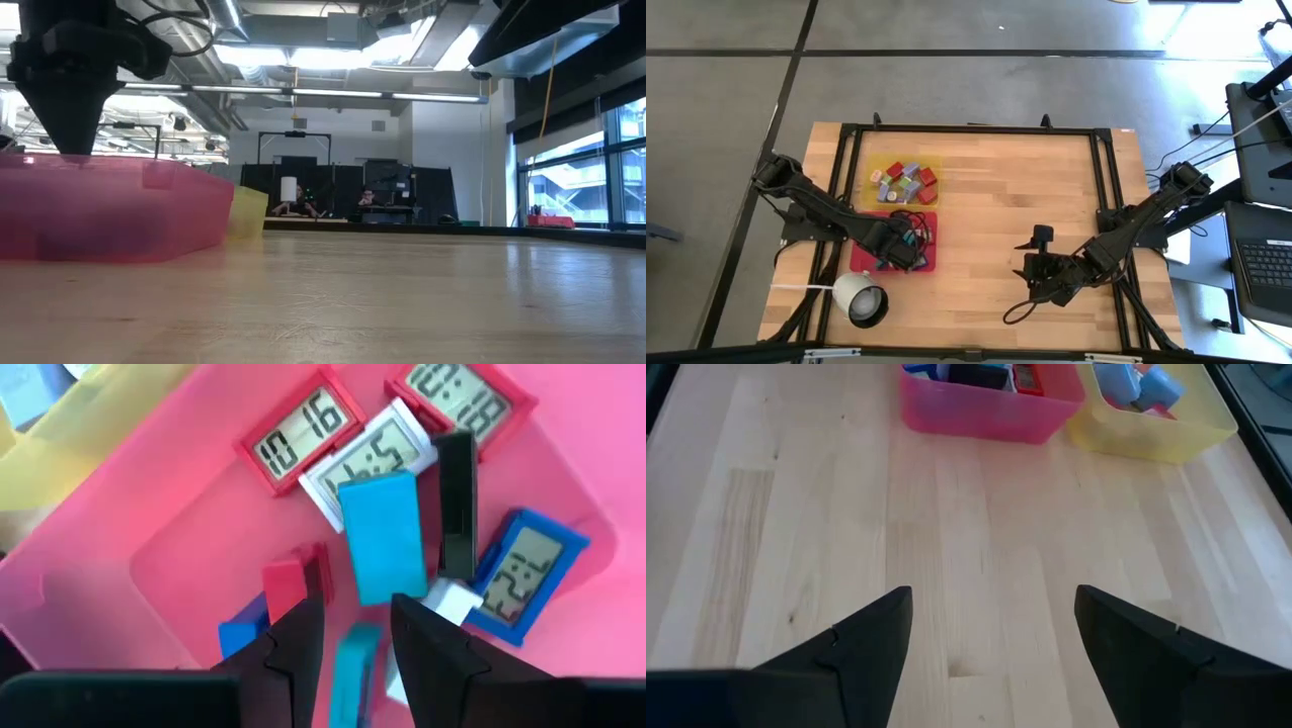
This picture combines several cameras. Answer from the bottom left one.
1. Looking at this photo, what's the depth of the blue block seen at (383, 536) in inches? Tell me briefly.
Maybe 5.8 inches.
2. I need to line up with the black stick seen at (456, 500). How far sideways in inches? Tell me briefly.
For the black stick seen at (456, 500): 1.7 inches to the right.
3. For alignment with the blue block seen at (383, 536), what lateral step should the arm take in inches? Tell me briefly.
Looks like 0.6 inches to the right.
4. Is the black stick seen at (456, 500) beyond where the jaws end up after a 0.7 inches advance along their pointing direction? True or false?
true
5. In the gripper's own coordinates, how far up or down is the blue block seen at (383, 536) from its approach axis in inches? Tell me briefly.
Approximately 0.4 inches up.
